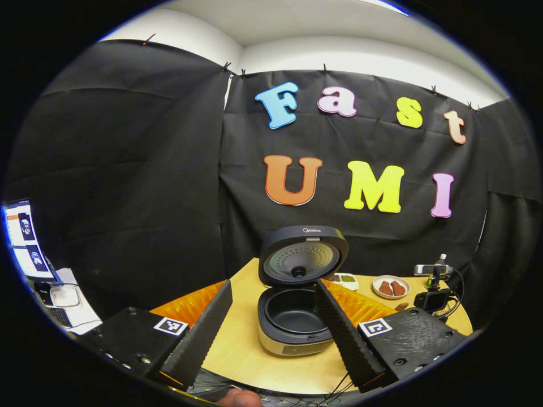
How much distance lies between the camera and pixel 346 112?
804 millimetres

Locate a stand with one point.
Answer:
(433,296)

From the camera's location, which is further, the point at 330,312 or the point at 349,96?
the point at 349,96

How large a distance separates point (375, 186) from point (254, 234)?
28.94 inches

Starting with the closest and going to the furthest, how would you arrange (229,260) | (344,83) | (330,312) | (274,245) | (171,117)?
1. (330,312)
2. (274,245)
3. (171,117)
4. (344,83)
5. (229,260)

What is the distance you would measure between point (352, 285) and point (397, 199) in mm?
558

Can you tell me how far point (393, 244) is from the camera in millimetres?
810

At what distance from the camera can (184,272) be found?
2.703ft

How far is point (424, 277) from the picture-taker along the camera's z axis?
1.991 feet

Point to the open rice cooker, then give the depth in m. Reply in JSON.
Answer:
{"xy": [292, 333], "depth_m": 0.292}

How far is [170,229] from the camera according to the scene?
75.9 cm

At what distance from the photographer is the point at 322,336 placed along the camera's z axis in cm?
27.3

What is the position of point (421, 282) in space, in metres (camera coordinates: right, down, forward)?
(0.716, 0.436, 0.562)

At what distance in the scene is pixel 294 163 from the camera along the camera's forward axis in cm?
93.5

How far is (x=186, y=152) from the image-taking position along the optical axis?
0.794 metres

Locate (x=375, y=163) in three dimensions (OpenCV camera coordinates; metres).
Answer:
(0.539, -0.243, 0.810)

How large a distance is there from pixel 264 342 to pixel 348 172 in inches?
35.18

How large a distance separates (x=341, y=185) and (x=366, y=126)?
0.404m

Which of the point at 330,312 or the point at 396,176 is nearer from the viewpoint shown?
the point at 330,312
